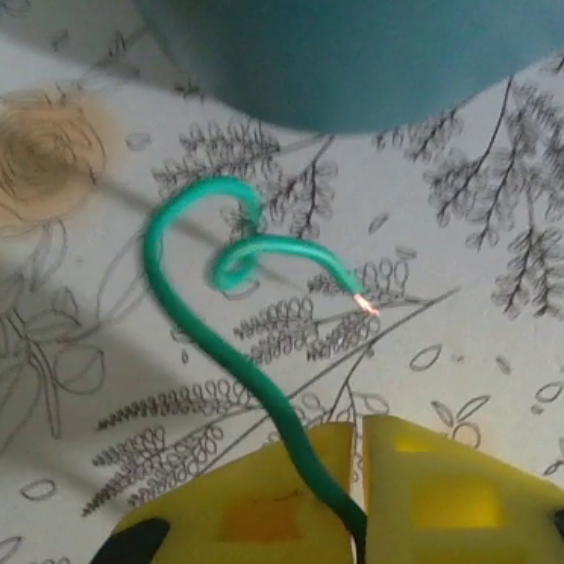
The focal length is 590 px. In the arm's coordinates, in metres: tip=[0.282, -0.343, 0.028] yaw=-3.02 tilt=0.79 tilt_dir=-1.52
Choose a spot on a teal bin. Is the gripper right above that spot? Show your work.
Teal bin: pixel (435, 37)
Where the gripper would land: (356, 449)
Error right in the image ≈ 0.008 m
Error up in the image ≈ 0.049 m
Image right, in the arm's axes = (cos(yaw), sin(yaw)) = (cos(-3.02), sin(-3.02)) = (-0.993, -0.121)
Image up, in the arm's axes = (-sin(yaw), cos(yaw)) = (0.121, -0.993)
Move = error right × image right + error up × image up = 0.008 × (-0.993, -0.121) + 0.049 × (0.121, -0.993) = (-0.002, -0.050) m
Goal = tip + move = (0.282, -0.343) + (-0.002, -0.050) = (0.280, -0.393) m
Length of the move = √((-0.002)² + (-0.050)²) = 0.050 m
Lined up (within 0.02 m)? 0.050 ≥ 0.02, so no
